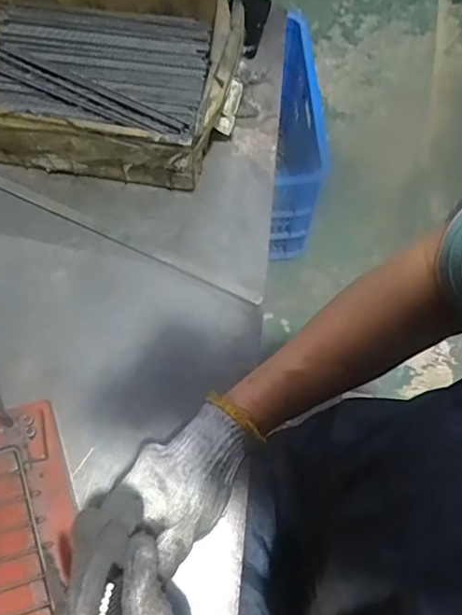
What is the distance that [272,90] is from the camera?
0.583 metres

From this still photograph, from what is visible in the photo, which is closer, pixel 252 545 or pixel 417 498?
pixel 417 498

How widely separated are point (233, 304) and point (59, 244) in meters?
0.167

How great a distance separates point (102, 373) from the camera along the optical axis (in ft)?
1.521

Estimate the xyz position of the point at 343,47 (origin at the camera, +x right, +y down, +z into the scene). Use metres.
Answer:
(0.295, -0.675, 1.533)

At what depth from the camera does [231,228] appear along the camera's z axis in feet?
1.719

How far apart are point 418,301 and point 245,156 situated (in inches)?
10.05

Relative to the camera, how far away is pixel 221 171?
548 millimetres

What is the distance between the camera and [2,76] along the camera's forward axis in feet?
1.788

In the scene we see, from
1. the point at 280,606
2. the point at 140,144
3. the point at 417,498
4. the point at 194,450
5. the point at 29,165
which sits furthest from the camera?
the point at 280,606

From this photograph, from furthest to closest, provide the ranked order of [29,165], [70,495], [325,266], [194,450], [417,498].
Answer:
[325,266] > [29,165] > [70,495] > [194,450] > [417,498]

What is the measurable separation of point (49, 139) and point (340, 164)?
100.6 centimetres

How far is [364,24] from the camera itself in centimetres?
157.1

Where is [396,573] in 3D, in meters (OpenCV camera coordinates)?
(0.093, 0.149, 0.291)

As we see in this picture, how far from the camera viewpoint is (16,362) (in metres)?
0.463

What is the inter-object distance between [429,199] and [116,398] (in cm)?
112.5

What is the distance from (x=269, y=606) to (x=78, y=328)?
15.95 inches

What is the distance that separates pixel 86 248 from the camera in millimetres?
506

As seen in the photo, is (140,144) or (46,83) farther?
(46,83)

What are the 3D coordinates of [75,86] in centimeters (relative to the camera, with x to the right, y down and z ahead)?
(-14.2, -19.8, 53.2)

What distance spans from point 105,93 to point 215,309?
0.222 metres

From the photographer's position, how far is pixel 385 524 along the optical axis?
303mm
